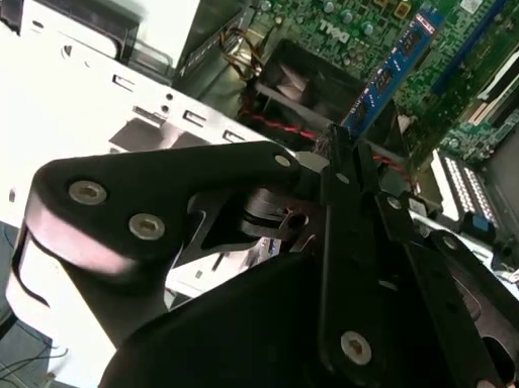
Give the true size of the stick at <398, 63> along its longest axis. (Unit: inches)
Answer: approximately 2.2 inches
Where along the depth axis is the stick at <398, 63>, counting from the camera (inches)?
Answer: approximately 6.1 inches
